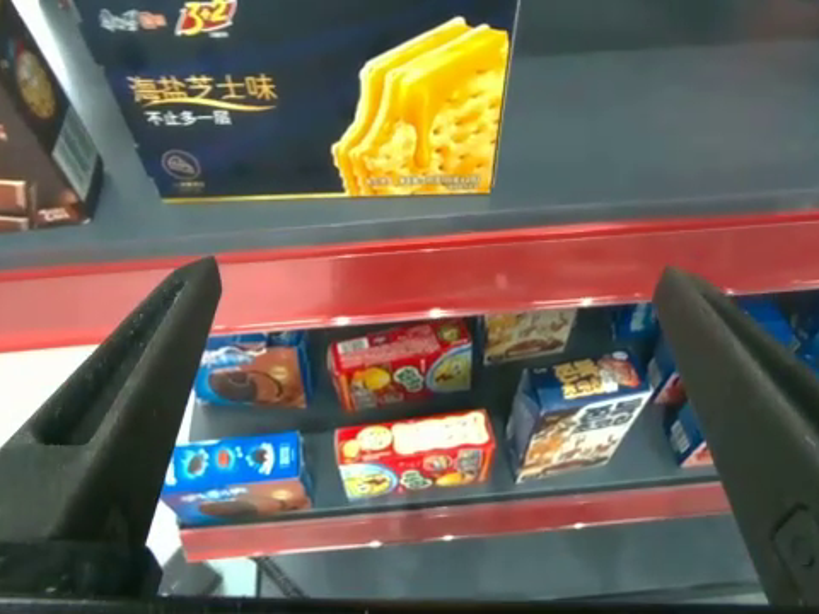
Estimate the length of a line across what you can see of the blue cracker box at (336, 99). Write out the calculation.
Real size ≈ 15.8 cm
Edge pixels: (118, 99), (502, 99)
Size in pixels = 502 − 118 = 384 px
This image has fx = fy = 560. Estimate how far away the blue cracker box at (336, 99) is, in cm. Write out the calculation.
Depth = focal length × real size / size in pixels = 560 × 15.8 / 384 = 23.0 cm
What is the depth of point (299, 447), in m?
0.54
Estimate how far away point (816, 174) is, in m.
0.27
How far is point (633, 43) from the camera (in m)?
0.35
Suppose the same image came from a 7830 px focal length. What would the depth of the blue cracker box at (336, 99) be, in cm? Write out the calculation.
Depth = focal length × real size / size in pixels = 7830 × 15.8 / 384 = 322.2 cm
